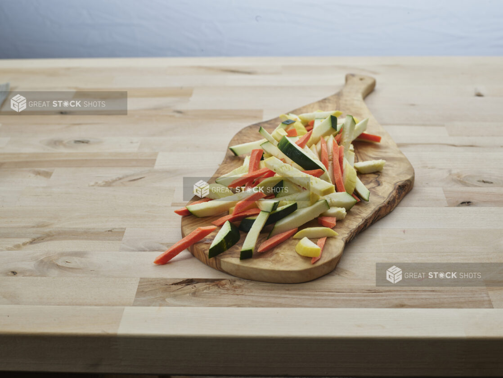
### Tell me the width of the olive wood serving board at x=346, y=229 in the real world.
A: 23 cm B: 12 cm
A

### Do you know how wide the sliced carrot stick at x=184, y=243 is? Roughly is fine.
1 cm

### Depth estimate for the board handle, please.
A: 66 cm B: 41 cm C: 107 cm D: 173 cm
C

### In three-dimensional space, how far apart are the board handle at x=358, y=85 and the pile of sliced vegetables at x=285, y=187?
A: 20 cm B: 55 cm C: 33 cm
C

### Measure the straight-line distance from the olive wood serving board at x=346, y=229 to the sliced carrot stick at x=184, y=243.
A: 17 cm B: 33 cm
A

